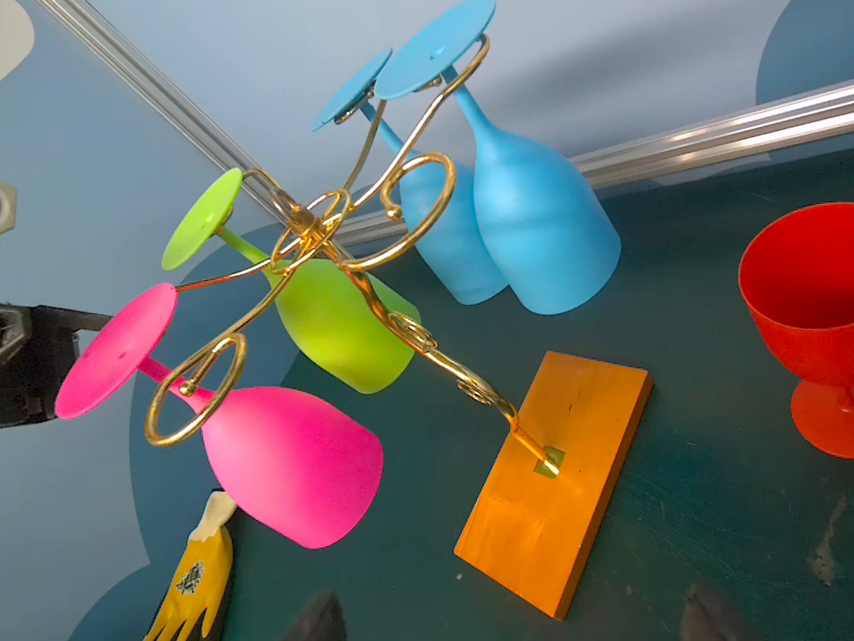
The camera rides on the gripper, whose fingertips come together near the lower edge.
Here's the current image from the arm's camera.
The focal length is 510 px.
[INFO] measured depth of the red cup at (831,263): 12 inches
[INFO] left or right from the jaws to the red cup at (831,263): right
